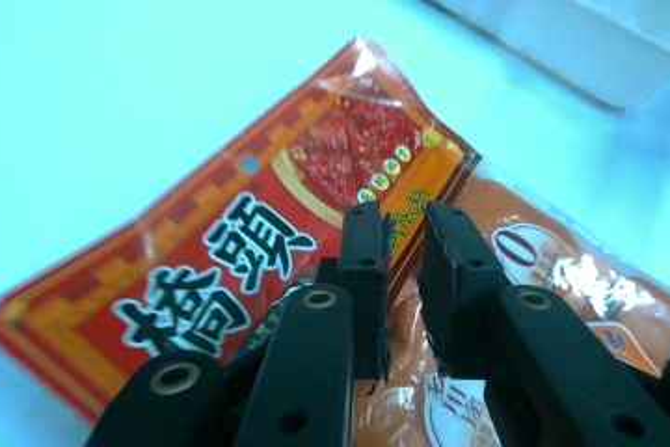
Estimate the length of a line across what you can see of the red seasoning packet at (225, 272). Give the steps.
True size ~ 17.9 cm
Endpoints: (60, 394), (435, 119)
Size in pixels = sqrt((435 - 60)**2 + (394 - 119)**2) = 465 px
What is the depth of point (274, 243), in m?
0.146
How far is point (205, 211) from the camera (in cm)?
14.3
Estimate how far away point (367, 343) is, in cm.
8.1
